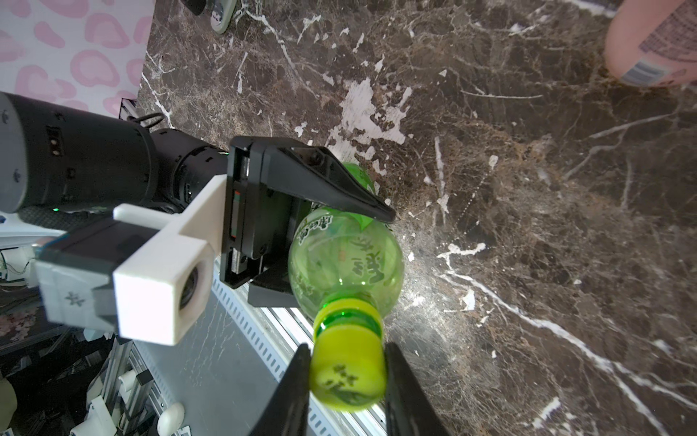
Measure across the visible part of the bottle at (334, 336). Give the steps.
Real span: about 8.4 cm
Endpoints: (324, 403), (354, 213)
Apparent span = sqrt((354 - 324)^2 + (403 - 213)^2) = 192 px
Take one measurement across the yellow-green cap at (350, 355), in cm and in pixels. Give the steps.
Real span: about 2.5 cm
Endpoints: (312, 355), (383, 355)
Apparent span = 383 - 312 = 71 px
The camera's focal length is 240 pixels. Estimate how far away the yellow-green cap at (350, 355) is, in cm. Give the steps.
Depth = focal length * real span / apparent span = 240 * 2.5 / 71 = 8.5 cm
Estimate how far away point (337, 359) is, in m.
0.081
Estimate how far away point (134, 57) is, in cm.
52.0
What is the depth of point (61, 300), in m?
0.087
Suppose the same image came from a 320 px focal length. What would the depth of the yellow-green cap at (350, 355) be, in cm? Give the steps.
Depth = focal length * real span / apparent span = 320 * 2.5 / 71 = 11.3 cm
